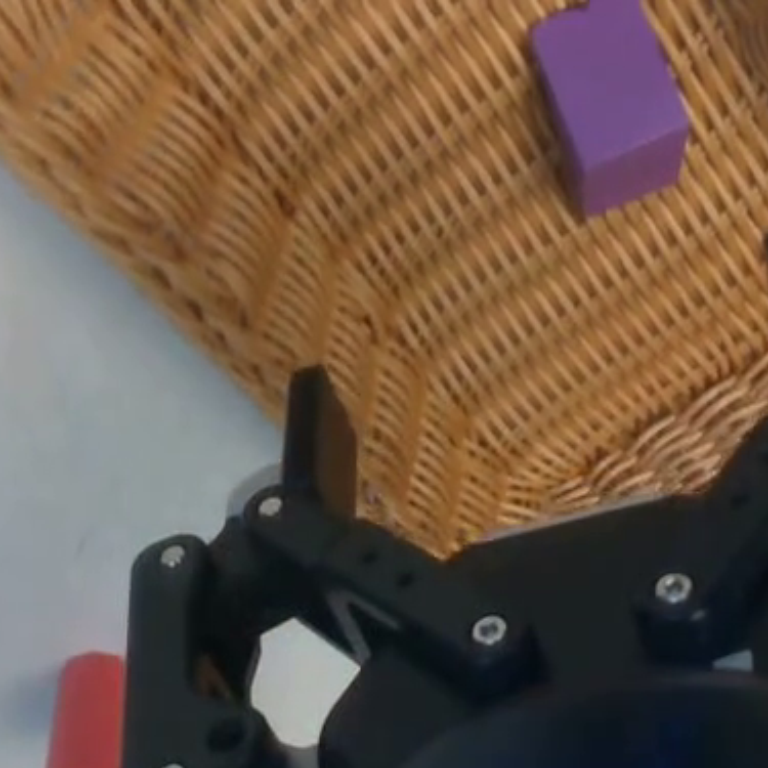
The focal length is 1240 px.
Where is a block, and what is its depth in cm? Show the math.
Position in the image: (609, 82)
Opposite edges: (554, 121), (675, 81)
Apparent size = √((675 − 554)² + (121 − 81)²) = 127 px
Physical size ≈ 3.2 cm
Distance from the camera = focal length × physical size ÷ apparent size = 1240 × 3.2 ÷ 127 = 31.2 cm
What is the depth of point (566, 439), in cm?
42.5
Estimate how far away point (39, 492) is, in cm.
43.3
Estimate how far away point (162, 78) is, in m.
0.332
